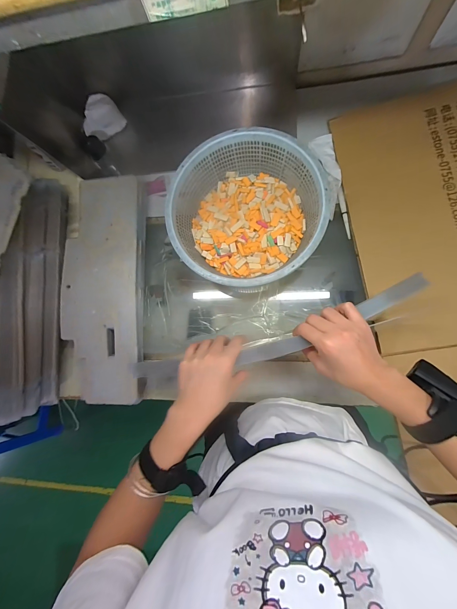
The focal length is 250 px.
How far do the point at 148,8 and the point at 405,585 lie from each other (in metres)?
0.40

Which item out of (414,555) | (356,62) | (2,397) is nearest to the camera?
(414,555)

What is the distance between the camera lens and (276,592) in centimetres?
15.3

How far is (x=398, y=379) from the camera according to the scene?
29.0cm

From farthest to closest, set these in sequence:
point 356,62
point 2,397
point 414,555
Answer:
point 356,62 → point 2,397 → point 414,555

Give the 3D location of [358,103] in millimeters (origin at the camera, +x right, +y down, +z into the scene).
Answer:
(273, -422, 525)

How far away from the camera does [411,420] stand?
0.27 meters

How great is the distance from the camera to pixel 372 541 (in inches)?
6.46

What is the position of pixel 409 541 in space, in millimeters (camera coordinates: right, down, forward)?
(115, 151, 159)

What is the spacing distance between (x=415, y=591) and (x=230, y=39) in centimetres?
81.8

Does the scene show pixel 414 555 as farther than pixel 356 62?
No

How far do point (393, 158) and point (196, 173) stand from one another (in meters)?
0.43

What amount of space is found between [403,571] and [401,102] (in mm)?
696

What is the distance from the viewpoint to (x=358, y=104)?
0.53 meters

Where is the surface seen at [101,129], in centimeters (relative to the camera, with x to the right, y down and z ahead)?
(-26.8, -36.9, 52.5)

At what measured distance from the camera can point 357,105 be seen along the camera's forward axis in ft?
1.73

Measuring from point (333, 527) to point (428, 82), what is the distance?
69.4 cm

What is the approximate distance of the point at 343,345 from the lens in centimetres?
28.7

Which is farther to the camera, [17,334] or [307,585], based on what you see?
[17,334]

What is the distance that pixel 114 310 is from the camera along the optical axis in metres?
0.46

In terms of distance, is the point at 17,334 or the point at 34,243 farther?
the point at 34,243

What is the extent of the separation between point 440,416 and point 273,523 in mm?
203

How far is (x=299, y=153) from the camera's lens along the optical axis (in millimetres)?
400
